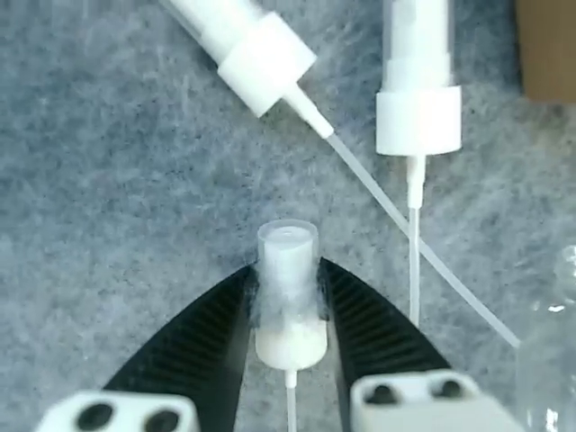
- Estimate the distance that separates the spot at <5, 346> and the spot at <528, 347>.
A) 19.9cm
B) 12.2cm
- A)
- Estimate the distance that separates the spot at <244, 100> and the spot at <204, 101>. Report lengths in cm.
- 1.9cm.
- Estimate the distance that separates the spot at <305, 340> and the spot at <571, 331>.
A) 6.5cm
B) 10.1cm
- B)
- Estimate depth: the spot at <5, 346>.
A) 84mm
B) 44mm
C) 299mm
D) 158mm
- D)
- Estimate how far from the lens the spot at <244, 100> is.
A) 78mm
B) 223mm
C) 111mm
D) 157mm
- C)
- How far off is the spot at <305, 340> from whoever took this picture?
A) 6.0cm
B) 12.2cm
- B)
